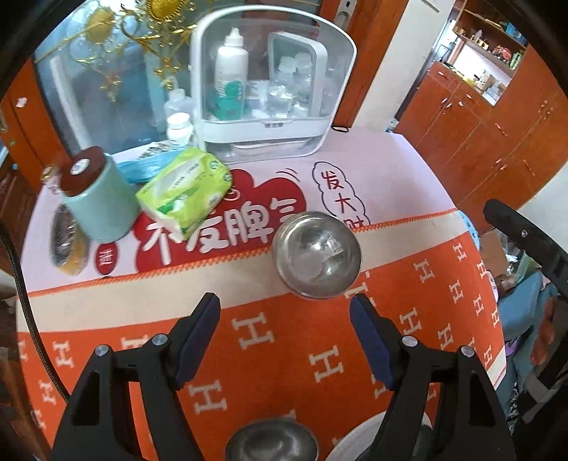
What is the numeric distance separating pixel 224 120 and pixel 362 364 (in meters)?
0.448

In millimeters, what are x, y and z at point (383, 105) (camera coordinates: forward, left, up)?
(506, -298, 399)

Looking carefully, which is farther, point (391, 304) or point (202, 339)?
point (391, 304)

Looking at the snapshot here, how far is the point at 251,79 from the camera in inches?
11.08

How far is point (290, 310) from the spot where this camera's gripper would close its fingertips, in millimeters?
182

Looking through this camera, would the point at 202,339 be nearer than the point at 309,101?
Yes

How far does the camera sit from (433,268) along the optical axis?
14.97 inches

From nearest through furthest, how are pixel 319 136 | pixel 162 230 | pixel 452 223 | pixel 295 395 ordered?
1. pixel 295 395
2. pixel 162 230
3. pixel 319 136
4. pixel 452 223

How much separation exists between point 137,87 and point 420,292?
70.9 cm

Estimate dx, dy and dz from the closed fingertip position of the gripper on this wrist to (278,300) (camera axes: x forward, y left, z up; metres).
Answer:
(0.173, 0.005, -0.051)

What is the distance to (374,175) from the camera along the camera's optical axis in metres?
0.470

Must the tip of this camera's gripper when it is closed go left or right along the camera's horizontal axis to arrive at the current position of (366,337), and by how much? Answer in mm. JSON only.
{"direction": "right", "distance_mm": 40}

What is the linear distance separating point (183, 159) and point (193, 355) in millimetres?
307

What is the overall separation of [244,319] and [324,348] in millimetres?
121

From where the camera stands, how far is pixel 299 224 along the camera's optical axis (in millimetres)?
288

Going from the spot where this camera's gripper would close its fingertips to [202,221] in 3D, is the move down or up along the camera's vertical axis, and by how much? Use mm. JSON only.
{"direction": "up", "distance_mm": 65}

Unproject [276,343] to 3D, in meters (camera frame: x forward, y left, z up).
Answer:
(0.276, 0.008, -0.140)

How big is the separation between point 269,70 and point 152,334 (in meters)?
0.438

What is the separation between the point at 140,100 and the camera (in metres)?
0.326

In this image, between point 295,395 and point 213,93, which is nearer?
point 295,395

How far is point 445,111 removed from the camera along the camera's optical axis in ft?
4.044

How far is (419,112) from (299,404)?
2.293m

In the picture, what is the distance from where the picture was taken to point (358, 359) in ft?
0.921

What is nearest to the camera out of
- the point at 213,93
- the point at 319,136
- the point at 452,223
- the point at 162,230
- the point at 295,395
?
the point at 295,395

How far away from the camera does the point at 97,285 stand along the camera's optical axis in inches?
9.89

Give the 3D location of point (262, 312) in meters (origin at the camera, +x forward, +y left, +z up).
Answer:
(0.292, 0.027, -0.100)

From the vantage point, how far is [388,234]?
396 millimetres
